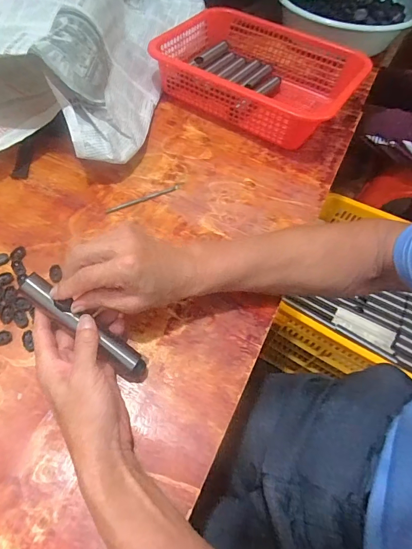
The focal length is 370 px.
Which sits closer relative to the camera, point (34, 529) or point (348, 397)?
point (34, 529)

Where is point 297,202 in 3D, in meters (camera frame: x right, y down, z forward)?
(0.131, -0.112, 0.560)

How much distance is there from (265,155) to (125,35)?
1.197ft

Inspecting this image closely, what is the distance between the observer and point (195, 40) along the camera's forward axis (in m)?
0.663

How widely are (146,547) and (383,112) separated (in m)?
0.938

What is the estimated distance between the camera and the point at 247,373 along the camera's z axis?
0.419 metres

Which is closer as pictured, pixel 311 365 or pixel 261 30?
pixel 261 30

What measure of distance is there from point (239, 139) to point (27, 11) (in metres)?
0.389

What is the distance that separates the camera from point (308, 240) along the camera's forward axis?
0.425 m

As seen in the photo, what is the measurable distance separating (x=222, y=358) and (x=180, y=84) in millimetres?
476

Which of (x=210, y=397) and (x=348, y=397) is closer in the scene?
(x=210, y=397)

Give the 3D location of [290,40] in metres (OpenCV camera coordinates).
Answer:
(0.157, -0.445, 0.665)

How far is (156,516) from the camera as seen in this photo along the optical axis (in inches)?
12.16

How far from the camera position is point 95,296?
0.351 m

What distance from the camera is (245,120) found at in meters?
0.612

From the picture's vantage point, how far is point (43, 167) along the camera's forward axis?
53.0 centimetres

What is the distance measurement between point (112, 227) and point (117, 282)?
18.2 centimetres

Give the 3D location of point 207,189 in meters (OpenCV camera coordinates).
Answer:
(-0.002, -0.134, 0.558)

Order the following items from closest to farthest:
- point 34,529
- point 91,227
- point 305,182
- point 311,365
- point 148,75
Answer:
point 34,529 < point 91,227 < point 305,182 < point 148,75 < point 311,365

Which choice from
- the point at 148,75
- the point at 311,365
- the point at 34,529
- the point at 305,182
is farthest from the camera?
the point at 311,365

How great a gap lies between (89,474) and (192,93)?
1.929 feet

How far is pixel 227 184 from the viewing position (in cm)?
56.4

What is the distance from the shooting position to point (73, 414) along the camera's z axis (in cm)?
31.6
